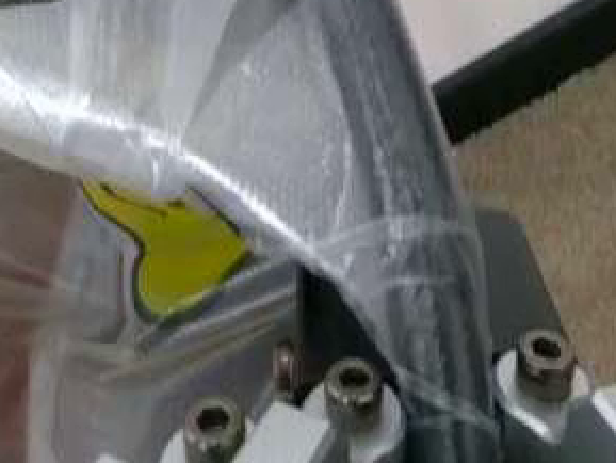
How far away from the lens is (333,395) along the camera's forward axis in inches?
3.46

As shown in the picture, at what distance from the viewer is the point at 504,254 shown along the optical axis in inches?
4.28

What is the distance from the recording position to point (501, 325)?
96 mm

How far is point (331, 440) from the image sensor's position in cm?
7.7

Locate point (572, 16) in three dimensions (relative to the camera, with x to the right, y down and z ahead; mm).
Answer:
(193, -118, 495)

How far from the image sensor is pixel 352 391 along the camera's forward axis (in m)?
0.09

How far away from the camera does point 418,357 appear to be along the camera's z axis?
8.6 centimetres

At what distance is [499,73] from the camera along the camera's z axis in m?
0.51

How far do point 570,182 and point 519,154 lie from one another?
43 mm

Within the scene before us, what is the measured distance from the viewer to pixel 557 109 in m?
0.52

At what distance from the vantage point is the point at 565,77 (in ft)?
1.72

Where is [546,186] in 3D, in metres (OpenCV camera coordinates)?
(0.174, -0.025, 0.499)

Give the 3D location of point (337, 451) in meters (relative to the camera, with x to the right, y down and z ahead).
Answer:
(0.003, 0.018, 0.079)
